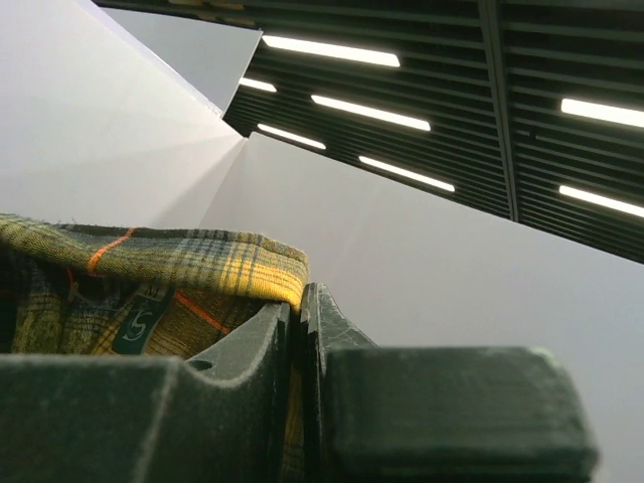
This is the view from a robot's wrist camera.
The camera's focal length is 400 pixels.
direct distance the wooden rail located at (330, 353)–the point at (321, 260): Not in the image
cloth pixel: (202, 266)
